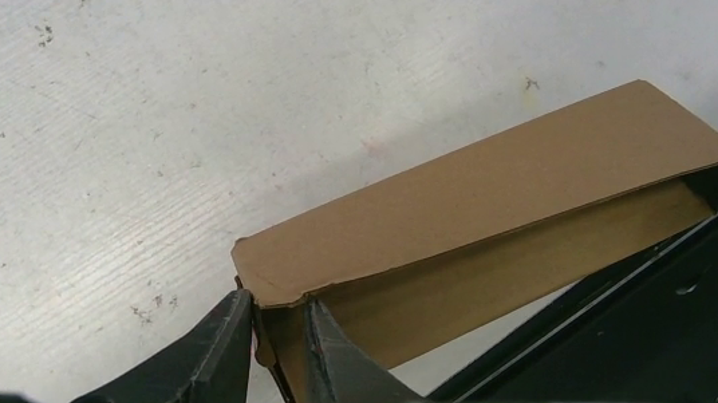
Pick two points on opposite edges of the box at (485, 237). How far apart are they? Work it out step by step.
Physical span: about 6.3 cm
Endpoints: (450, 154), (516, 307)
Span in the image = sqrt((516 - 450)^2 + (307 - 154)^2) = 167 px
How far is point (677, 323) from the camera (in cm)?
29.5
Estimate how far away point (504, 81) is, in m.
0.296
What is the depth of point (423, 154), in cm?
28.7
